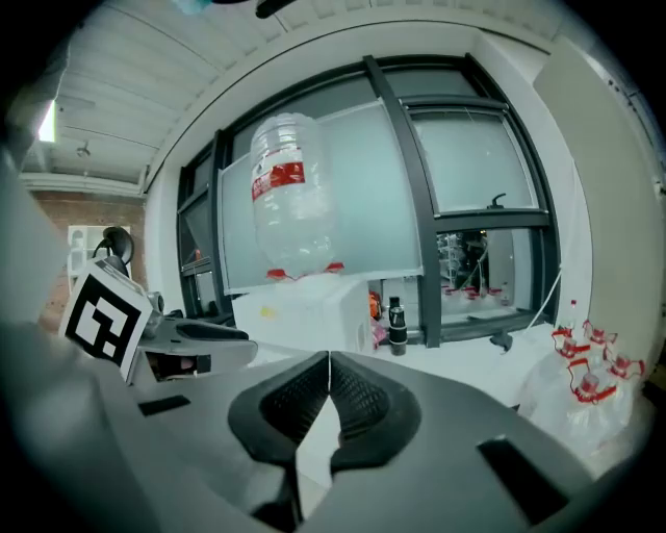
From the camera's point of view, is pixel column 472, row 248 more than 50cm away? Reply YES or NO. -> YES
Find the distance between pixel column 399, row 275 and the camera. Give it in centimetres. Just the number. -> 85.5
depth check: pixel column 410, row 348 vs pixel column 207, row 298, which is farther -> pixel column 207, row 298
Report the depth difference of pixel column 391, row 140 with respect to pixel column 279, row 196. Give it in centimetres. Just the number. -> 46.1
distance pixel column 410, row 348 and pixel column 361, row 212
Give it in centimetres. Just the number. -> 82.4
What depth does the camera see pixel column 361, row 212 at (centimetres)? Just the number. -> 88.8
